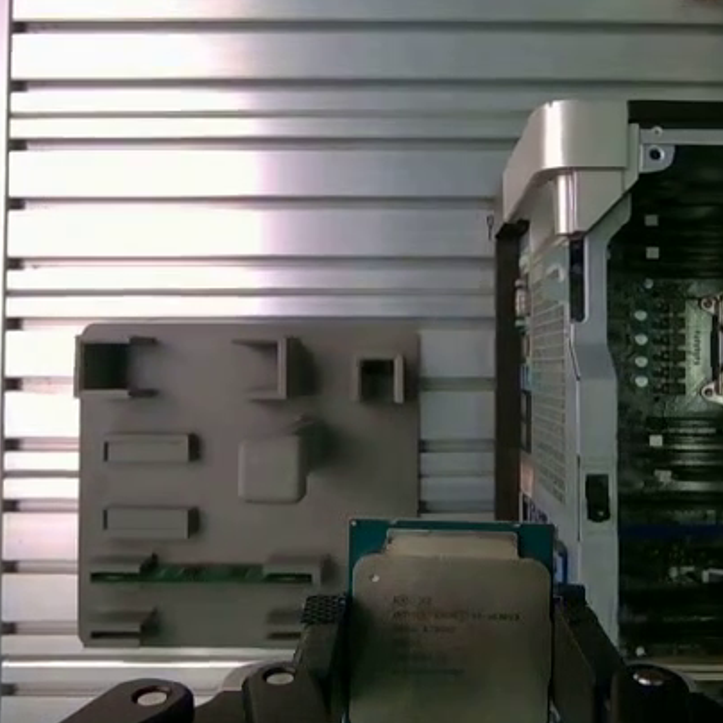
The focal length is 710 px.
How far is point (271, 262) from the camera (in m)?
0.470
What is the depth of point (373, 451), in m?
0.458
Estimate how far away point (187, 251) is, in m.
0.470
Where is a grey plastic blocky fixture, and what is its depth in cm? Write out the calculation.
Location: (169, 534)
Edges: (80, 486), (418, 484)
Size in pixels = √((418 - 80)² + (486 - 484)²) = 338 px
True size ≈ 21.8 cm
Distance from the camera = focal length × true size / size in pixels = 710 × 21.8 / 338 = 45.8 cm
